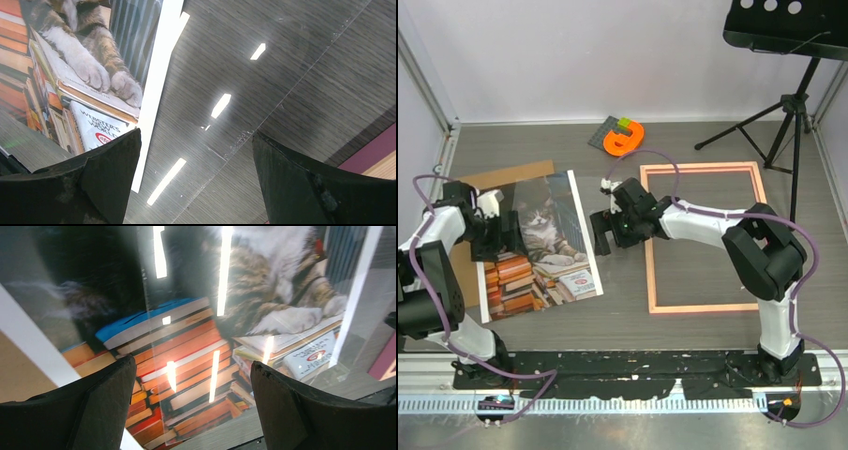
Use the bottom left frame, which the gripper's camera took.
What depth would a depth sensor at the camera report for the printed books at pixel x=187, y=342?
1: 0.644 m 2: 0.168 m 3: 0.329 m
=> 2: 0.168 m
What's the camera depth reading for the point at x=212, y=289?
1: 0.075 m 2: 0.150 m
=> 2: 0.150 m
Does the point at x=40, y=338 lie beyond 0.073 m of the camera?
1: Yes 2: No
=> 1: Yes
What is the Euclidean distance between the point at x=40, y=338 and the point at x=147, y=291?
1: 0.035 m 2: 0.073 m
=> 2: 0.073 m
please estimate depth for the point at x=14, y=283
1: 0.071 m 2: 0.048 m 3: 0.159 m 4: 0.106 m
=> 4: 0.106 m
